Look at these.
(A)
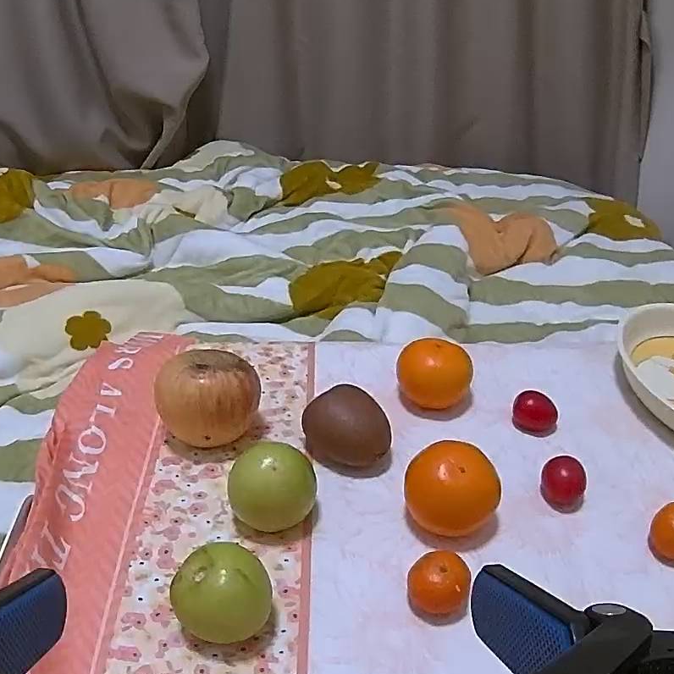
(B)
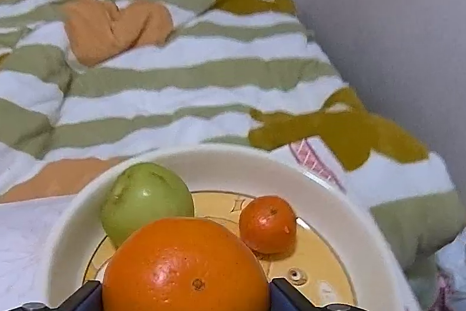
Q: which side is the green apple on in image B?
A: left
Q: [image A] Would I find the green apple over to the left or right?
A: left
